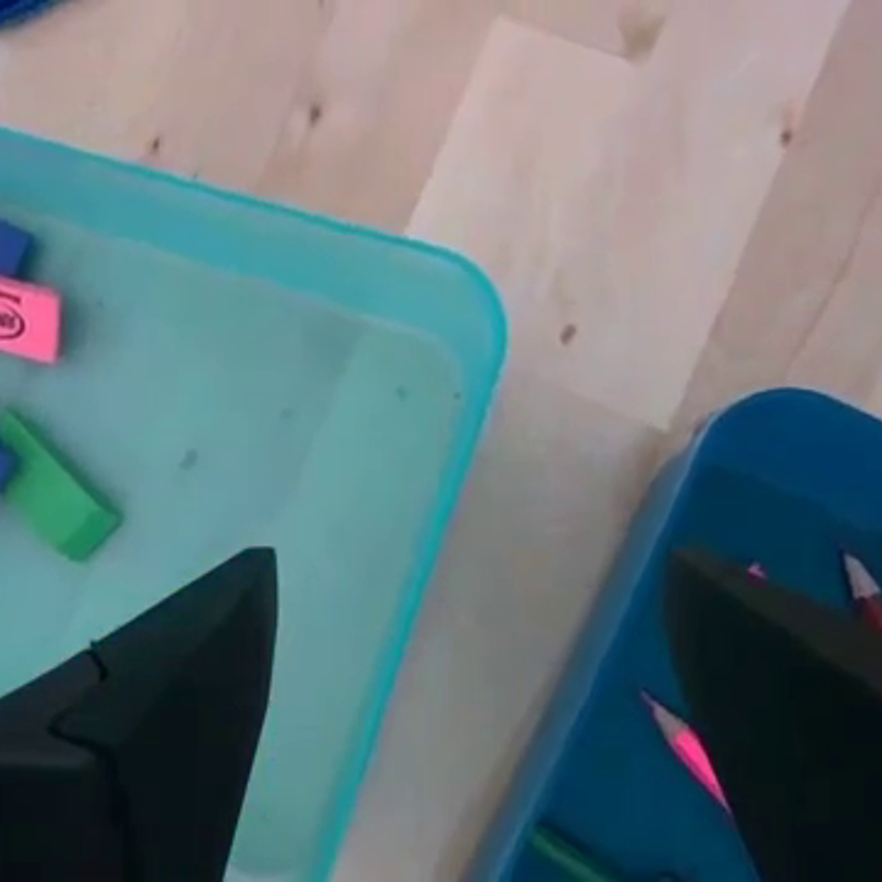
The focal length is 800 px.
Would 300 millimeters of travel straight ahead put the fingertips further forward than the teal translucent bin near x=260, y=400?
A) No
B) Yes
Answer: B)
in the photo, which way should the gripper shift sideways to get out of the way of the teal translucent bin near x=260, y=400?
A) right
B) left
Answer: A)
